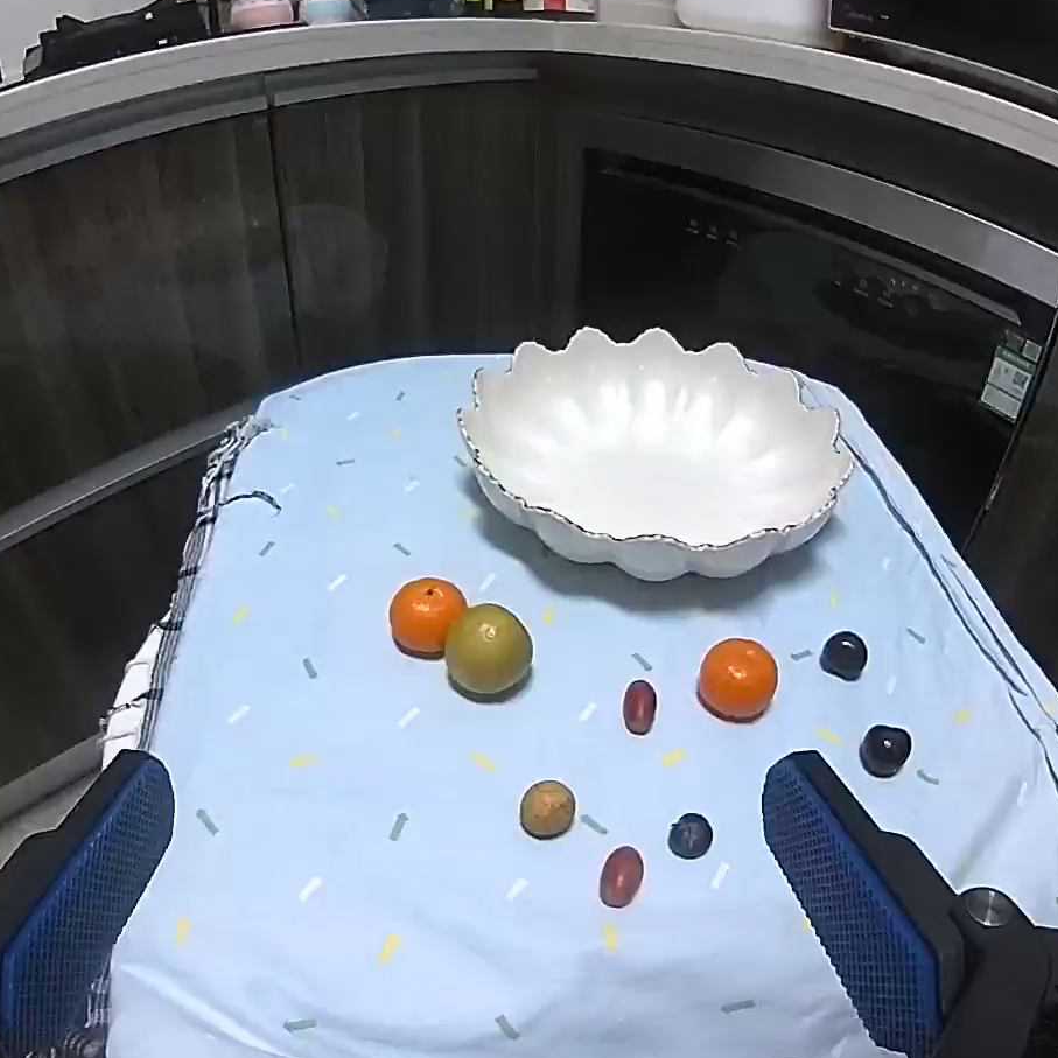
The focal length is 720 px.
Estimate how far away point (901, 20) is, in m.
0.52
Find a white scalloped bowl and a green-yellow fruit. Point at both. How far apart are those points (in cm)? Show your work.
White scalloped bowl: at (660, 461), depth ≈ 55.2 cm
Green-yellow fruit: at (485, 651), depth ≈ 37.3 cm
Gap across the image ≈ 19.3 cm
Depth gap = 55.2 - 37.3 = 17.9 cm
Straight-line distance = sqrt(gap across the image^2 + depth gap^2) = sqrt(19.3^2 + 17.9^2) = 26.3 cm
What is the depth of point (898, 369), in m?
0.61
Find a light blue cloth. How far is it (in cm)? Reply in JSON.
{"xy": [349, 940], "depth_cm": 28.8}
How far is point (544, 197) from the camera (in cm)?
85.0
